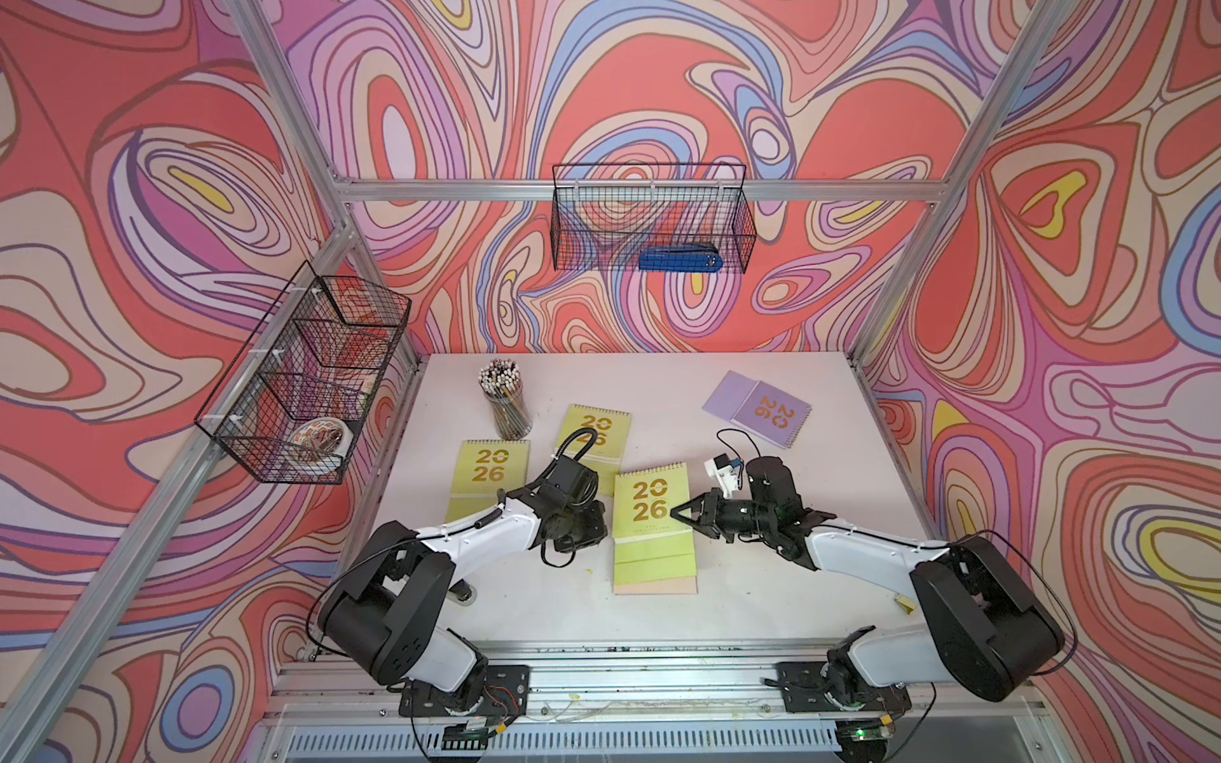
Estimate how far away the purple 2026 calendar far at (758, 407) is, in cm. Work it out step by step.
Edge pixels: (718, 388), (799, 426)
True size ≈ 20.9 cm
Apparent size = √((799 - 718)² + (426 - 388)²) = 89 px
Focal length ≈ 470 px
Distance = focal length × true size / apparent size = 470 × 20.9 / 89 = 110.4 cm
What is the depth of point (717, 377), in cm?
120.2
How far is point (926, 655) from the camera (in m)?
0.512
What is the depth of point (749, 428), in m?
1.072
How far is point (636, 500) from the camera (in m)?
0.891
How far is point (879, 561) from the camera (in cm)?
53.5
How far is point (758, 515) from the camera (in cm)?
74.4
